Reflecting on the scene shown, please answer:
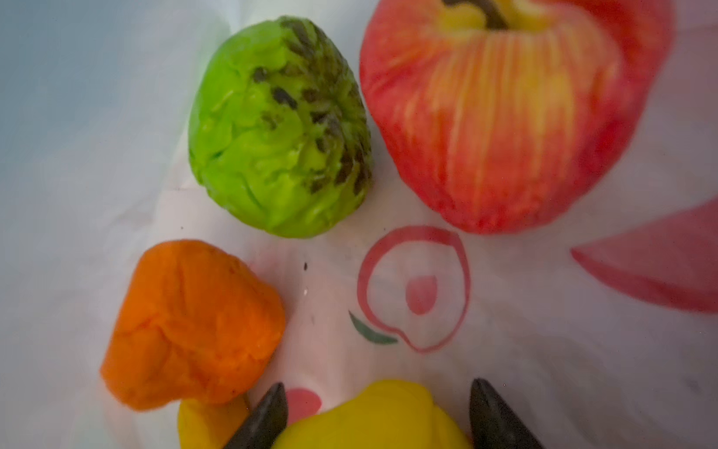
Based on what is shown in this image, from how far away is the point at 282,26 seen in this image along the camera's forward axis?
0.09 meters

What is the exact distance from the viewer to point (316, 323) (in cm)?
13.9

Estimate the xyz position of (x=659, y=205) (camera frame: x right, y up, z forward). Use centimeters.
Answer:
(8.7, 0.5, 8.0)

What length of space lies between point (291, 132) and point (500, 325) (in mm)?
89

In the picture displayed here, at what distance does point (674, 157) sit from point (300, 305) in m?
0.15

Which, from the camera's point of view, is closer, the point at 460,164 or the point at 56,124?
the point at 460,164

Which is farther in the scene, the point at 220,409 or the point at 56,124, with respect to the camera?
the point at 56,124

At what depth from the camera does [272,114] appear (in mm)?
87

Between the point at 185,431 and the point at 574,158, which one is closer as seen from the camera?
the point at 574,158

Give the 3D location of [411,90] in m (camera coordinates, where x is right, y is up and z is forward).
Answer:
(0.011, 0.026, 0.061)

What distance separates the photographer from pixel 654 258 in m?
0.08

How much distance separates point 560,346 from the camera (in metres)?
0.09

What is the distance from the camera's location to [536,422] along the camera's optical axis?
0.285 feet

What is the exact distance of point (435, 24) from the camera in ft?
0.20

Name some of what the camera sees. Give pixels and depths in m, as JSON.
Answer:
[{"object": "red apple", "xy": [511, 88], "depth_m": 0.052}, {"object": "green textured ball", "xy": [281, 126], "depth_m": 0.087}]

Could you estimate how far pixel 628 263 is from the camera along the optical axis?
3.20 inches

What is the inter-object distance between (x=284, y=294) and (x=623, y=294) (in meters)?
0.14

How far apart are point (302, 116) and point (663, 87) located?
0.360ft
